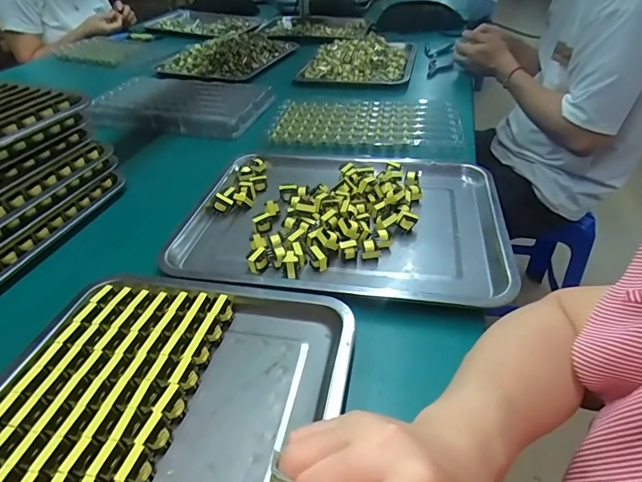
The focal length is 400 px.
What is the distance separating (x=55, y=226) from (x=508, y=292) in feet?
1.804

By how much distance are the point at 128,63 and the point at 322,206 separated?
94.4 cm

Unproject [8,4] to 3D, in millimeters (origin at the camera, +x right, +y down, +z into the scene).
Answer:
(-945, -715, 1207)

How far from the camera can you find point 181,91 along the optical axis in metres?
0.839

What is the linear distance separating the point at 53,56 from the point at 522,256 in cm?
166.1

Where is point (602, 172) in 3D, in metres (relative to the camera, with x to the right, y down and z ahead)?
(0.617, -0.149, 0.875)

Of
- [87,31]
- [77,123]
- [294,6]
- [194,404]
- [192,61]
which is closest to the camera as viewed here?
[194,404]

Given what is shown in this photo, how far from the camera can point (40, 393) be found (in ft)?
1.055

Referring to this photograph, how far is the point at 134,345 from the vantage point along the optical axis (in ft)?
1.186

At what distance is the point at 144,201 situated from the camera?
2.603 feet

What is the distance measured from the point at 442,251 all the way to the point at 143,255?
23.92 inches

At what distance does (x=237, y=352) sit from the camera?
37.4 centimetres

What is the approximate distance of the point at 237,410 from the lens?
0.329m

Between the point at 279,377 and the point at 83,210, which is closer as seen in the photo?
the point at 279,377

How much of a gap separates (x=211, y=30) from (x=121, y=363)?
4.332ft

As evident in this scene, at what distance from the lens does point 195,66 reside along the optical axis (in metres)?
1.006

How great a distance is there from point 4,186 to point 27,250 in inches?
3.14

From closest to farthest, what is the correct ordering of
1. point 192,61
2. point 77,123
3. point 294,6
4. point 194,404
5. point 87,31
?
point 194,404
point 77,123
point 192,61
point 87,31
point 294,6

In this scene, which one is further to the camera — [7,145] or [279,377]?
[7,145]

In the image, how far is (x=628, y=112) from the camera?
0.761 meters

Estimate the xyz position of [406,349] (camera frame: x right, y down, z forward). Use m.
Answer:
(0.080, 0.100, 0.372)

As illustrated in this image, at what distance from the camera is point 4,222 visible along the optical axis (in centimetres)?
46.4

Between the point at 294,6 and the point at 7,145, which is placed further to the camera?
the point at 294,6
